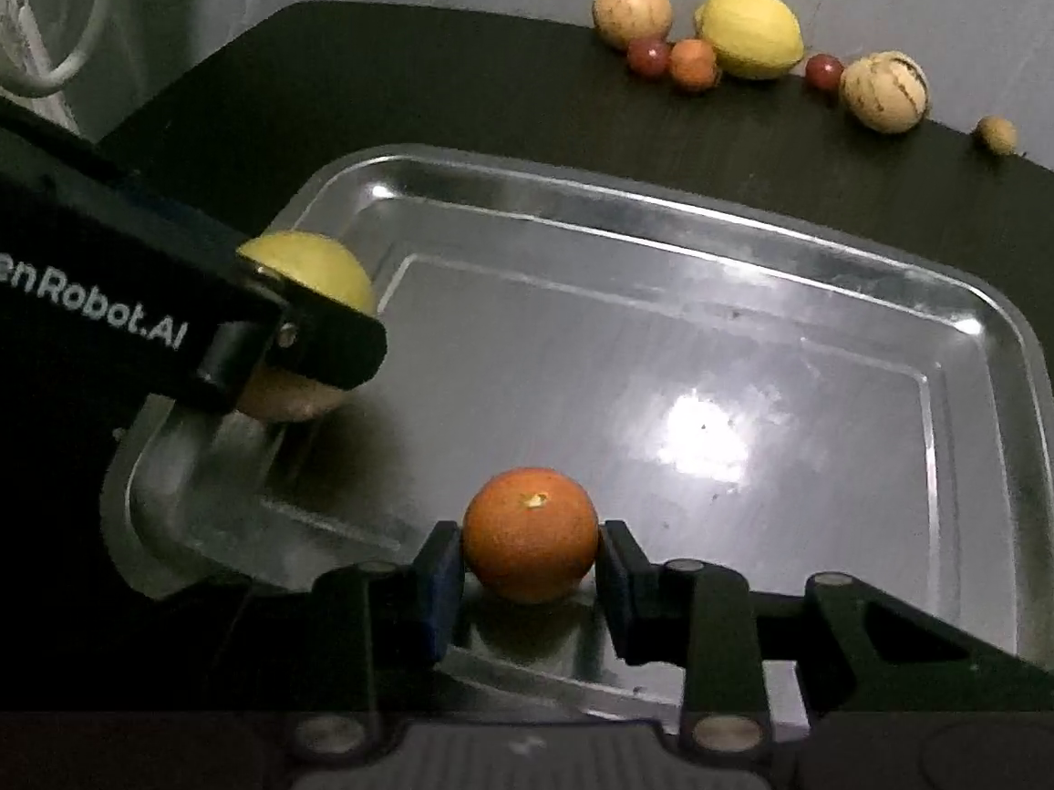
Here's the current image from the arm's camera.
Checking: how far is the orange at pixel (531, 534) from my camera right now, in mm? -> 140 mm
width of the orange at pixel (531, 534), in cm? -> 3.0 cm
